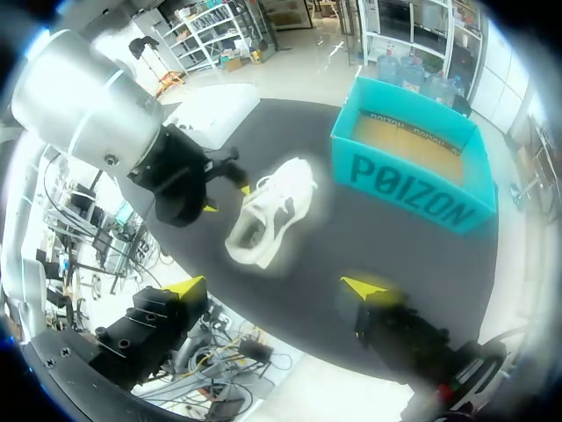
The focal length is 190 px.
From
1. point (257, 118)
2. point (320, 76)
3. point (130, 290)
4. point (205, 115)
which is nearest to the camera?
point (257, 118)

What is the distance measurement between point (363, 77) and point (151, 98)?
514 millimetres

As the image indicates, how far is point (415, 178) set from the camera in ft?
0.89

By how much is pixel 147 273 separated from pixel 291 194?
1.80 meters

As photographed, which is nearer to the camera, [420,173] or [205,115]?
[420,173]

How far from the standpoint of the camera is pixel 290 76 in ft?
6.80

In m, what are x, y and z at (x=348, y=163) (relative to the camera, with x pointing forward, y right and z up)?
(0.362, 0.155, 0.106)

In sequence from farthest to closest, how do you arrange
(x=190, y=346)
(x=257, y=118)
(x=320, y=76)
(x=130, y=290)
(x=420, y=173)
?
(x=320, y=76) → (x=130, y=290) → (x=190, y=346) → (x=257, y=118) → (x=420, y=173)

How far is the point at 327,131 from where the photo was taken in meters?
0.52

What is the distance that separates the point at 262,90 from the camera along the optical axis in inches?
81.81

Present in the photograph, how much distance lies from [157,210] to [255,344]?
3.471ft

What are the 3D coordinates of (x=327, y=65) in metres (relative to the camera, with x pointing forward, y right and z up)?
(2.002, 0.780, 2.166)

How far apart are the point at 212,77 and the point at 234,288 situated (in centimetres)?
386.2

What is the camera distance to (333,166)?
0.40 m

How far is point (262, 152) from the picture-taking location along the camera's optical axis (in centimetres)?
55.5

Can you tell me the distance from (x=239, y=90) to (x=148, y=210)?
601mm

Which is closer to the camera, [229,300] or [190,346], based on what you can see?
[229,300]

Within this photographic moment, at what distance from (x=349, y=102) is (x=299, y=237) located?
1.194 feet

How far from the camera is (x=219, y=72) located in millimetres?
2823

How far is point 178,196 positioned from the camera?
0.19 meters

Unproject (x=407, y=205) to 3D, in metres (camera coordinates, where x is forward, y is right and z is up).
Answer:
(0.354, 0.313, 0.018)

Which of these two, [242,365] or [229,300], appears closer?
[229,300]

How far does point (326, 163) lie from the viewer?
0.48m
